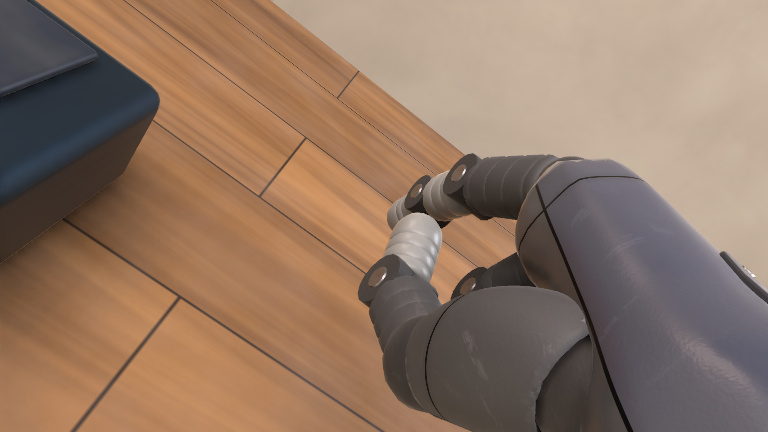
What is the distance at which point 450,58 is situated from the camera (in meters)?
1.656

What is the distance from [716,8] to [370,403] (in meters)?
1.627

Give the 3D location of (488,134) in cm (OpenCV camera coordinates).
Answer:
(31.4, -24.5, 174.3)

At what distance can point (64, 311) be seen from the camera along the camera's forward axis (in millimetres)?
194

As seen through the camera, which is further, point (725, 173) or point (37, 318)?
point (725, 173)

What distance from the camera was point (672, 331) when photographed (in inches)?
3.19

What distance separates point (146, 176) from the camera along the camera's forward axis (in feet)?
0.866

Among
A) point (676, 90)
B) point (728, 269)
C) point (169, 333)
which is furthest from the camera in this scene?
point (676, 90)

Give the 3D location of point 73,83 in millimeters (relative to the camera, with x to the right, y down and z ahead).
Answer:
(-106, -45, 198)

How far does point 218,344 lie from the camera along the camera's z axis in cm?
22.4

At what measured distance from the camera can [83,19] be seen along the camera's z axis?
1.048 feet

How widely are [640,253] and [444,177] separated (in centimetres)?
9.7

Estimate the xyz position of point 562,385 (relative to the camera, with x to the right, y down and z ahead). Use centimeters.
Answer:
(2.8, 2.7, 9.2)

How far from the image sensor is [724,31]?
1512 mm

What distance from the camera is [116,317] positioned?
0.205m

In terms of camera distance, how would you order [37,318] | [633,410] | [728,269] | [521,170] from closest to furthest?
[633,410], [728,269], [521,170], [37,318]

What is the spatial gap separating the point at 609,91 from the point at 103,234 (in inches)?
64.04

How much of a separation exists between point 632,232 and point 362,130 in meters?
0.359

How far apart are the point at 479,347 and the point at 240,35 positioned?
1.265 feet

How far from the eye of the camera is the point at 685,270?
93mm

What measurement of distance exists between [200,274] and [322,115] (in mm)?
209

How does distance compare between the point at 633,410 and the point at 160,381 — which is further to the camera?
the point at 160,381

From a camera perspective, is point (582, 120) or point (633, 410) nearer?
point (633, 410)
